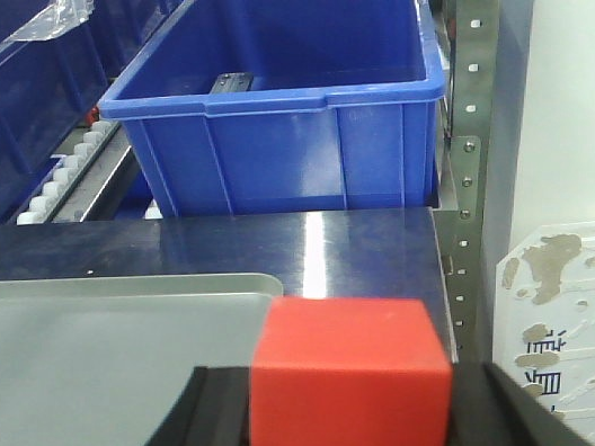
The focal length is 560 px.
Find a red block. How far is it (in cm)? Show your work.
Position in the image: (352, 372)
Edges: (251, 413), (446, 419)
Size in pixels = √((446 - 251)² + (419 - 413)²) = 195 px
Actual size ≈ 3.1 cm
Distance from the camera = focal length · actual size / size in pixels = 560 · 3.1 / 195 = 8.9 cm
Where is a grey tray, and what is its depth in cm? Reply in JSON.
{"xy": [89, 357], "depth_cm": 43.7}
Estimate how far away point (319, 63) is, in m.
0.966
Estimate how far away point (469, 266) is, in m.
0.783
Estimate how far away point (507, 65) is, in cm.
78.7
